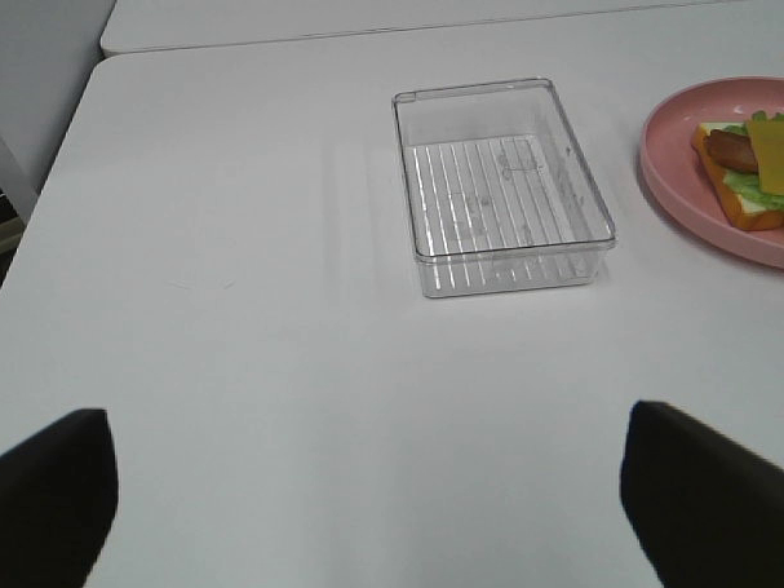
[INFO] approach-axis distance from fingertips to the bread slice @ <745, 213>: 33.4 cm
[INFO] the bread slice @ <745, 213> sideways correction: right 27.0 cm
